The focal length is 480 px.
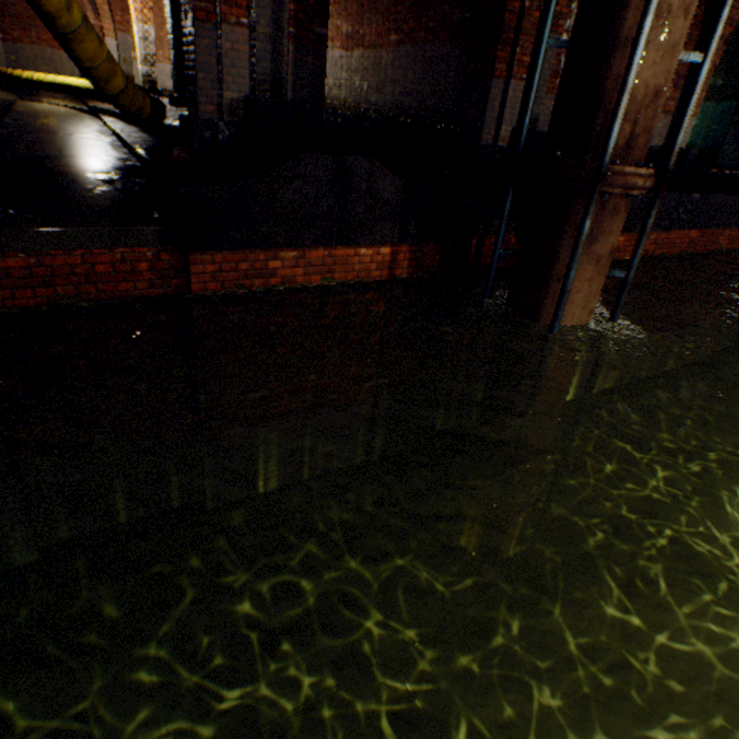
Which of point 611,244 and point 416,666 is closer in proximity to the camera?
point 611,244

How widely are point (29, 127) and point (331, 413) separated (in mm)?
7327

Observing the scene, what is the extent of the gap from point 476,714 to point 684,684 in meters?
2.91

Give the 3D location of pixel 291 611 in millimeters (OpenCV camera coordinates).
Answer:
(-975, 3029, 6205)

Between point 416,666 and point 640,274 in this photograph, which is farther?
point 640,274

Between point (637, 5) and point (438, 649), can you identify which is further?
point (438, 649)

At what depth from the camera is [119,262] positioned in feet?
15.8

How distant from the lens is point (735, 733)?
5.81 metres

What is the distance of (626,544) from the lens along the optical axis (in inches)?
315

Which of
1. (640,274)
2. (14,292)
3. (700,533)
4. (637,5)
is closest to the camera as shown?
(637,5)

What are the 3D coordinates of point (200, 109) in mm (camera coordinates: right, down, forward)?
(-2226, -3463, 6315)

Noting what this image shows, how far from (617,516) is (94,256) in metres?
8.70

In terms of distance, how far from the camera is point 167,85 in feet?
74.2

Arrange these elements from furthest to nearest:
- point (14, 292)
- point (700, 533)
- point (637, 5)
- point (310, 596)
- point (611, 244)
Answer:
point (700, 533) → point (310, 596) → point (611, 244) → point (14, 292) → point (637, 5)

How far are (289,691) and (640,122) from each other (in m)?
6.93

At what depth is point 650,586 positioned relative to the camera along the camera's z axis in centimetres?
745

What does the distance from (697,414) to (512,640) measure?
797cm

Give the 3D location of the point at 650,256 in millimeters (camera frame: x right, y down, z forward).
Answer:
(5468, -2208, 9118)

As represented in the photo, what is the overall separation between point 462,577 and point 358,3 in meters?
13.7

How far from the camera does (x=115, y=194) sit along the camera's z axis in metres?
5.04

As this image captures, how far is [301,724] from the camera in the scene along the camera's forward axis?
17.5ft

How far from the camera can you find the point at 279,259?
5.40 meters

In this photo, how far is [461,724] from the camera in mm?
5476
